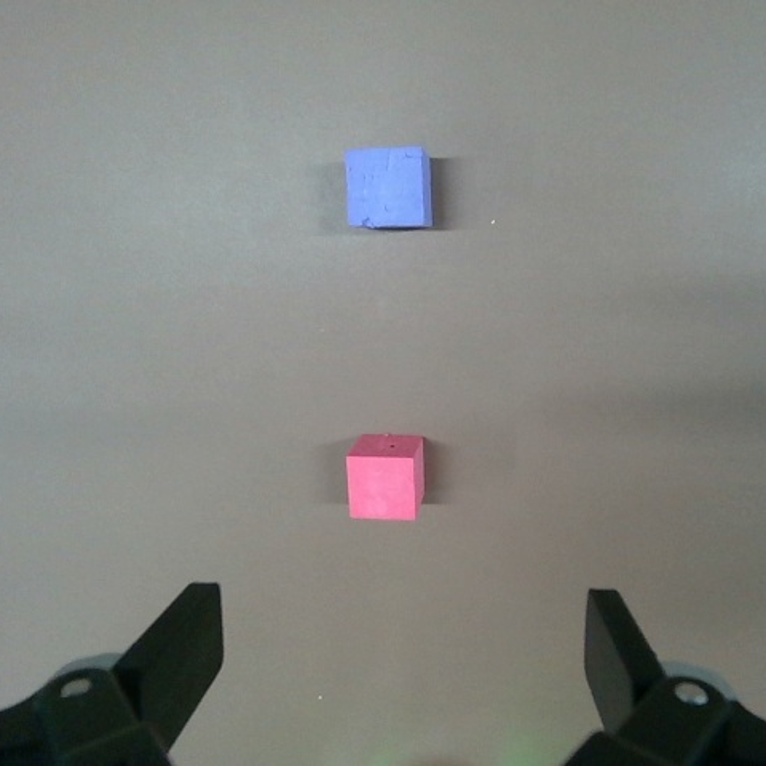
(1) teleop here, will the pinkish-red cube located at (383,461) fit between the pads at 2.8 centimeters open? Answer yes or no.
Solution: no
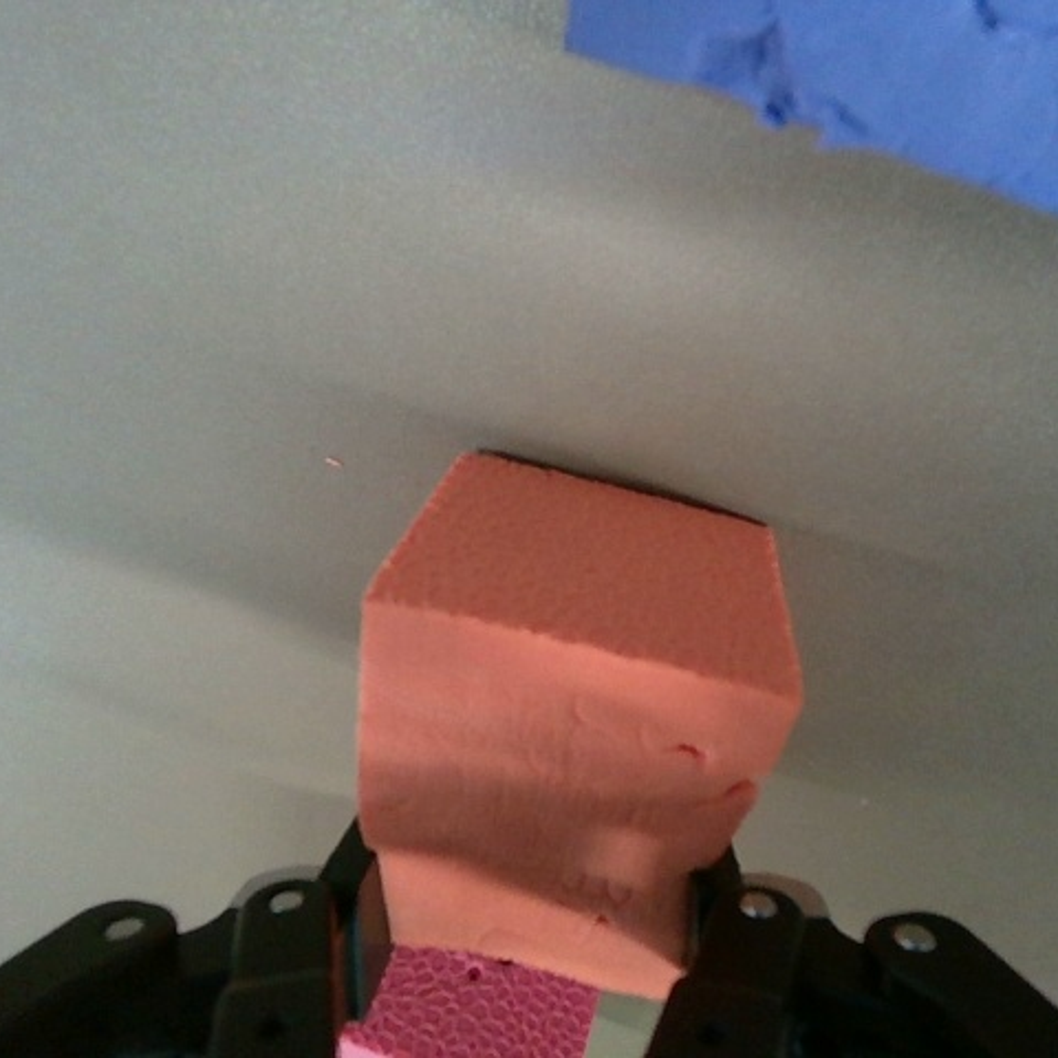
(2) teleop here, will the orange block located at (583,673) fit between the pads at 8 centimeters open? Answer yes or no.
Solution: yes
